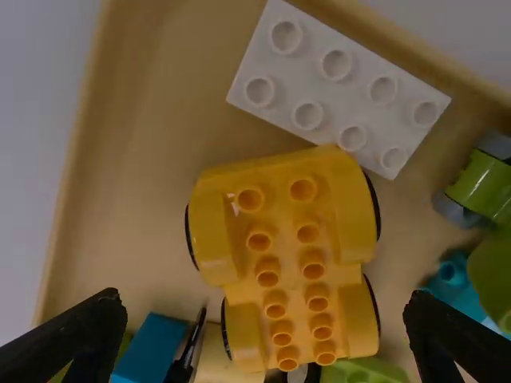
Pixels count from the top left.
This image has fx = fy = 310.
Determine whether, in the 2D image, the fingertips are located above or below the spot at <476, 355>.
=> above
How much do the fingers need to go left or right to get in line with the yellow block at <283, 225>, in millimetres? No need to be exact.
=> 6 mm right
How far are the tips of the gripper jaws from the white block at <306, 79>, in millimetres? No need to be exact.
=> 71 mm
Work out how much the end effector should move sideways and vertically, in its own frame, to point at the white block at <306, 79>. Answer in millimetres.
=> 13 mm right, 62 mm up
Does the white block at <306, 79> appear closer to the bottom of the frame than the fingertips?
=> no
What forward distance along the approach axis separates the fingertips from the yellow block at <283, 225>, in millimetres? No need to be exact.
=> 18 mm
